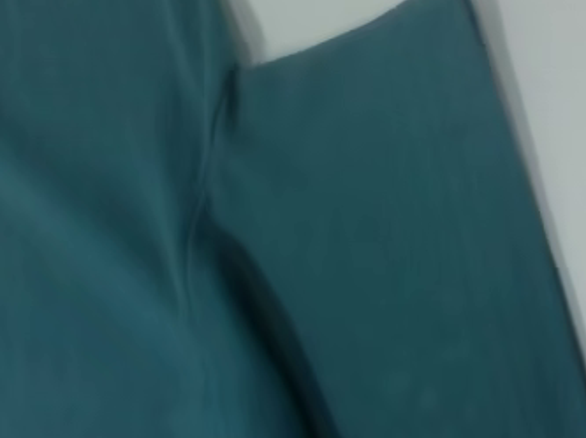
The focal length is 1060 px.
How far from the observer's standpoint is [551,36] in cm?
26.4

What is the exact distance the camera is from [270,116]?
12.40 inches

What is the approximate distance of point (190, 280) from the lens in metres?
0.313

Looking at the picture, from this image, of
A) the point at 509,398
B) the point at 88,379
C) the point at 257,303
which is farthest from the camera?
the point at 88,379

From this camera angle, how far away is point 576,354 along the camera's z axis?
0.243 meters

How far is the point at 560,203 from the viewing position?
253mm

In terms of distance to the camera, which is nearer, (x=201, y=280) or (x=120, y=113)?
(x=201, y=280)

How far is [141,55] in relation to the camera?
356 mm

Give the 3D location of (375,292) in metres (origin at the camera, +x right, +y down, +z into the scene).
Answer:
(0.022, 0.019, 0.279)

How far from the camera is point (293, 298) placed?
295 millimetres

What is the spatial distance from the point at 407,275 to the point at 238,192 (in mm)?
66

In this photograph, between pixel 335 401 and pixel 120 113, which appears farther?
pixel 120 113

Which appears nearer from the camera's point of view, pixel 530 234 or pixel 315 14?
pixel 530 234

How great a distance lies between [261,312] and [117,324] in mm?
62

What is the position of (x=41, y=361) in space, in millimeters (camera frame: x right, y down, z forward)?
(-86, 49, 360)

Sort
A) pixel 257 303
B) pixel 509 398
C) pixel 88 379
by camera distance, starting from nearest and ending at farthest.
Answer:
pixel 509 398, pixel 257 303, pixel 88 379

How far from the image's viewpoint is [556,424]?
9.53 inches

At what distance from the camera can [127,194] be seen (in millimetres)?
346

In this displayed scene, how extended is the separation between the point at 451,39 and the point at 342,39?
0.121 feet

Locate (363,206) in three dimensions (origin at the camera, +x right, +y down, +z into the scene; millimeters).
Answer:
(19, -3, 287)

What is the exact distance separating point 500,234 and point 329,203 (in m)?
0.053

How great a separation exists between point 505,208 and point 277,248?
71 mm

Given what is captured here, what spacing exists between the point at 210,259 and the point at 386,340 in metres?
0.064
